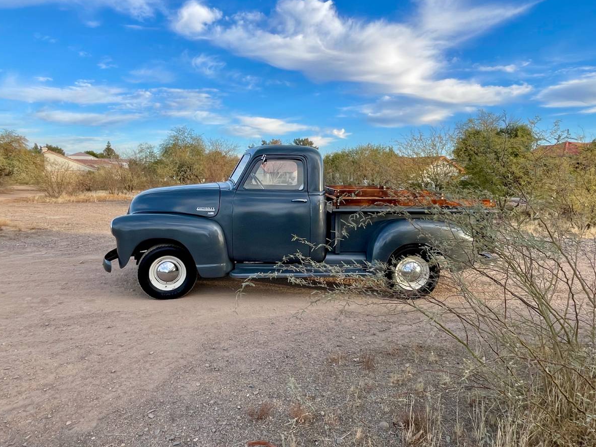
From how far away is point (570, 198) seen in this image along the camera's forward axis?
8.38 feet

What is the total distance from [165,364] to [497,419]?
2.50 meters

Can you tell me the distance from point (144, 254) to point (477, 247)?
413cm

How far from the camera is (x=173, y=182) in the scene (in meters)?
23.6

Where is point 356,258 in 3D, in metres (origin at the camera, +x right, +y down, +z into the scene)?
(0.76, 0.46, 5.00)

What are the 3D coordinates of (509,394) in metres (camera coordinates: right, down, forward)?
(1.20, 0.97, 2.16)

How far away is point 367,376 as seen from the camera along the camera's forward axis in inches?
118

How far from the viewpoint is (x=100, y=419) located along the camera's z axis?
8.19ft

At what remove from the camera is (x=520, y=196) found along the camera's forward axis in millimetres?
2505

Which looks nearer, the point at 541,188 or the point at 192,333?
the point at 541,188

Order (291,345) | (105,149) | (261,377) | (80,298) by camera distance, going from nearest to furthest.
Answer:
(261,377) < (291,345) < (80,298) < (105,149)

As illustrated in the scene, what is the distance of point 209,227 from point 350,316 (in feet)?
6.71

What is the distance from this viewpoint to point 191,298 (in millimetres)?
5004

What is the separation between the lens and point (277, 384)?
2.89 metres

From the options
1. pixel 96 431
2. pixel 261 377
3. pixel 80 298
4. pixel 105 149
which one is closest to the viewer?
pixel 96 431

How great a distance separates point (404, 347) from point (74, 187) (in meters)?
22.0

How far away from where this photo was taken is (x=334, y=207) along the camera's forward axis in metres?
4.86

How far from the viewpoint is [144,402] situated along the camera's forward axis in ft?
8.77

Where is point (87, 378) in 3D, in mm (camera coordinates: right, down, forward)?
(-1651, 1217, 2989)

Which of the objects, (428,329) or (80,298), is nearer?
(428,329)

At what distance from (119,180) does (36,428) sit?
951 inches

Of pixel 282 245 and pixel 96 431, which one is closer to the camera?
pixel 96 431

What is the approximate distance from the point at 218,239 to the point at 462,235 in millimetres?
3171
